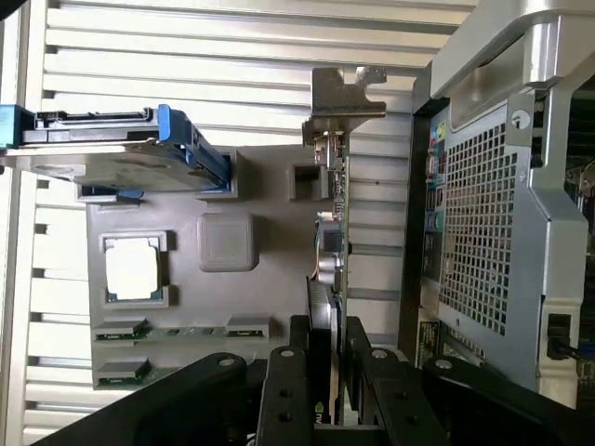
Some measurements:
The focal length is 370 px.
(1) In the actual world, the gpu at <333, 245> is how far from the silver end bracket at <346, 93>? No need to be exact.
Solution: 0.06 metres
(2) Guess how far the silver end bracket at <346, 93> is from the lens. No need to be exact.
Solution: 0.12 metres
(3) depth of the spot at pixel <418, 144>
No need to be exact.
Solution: 0.30 metres
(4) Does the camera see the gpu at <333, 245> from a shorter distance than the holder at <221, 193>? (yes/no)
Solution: yes
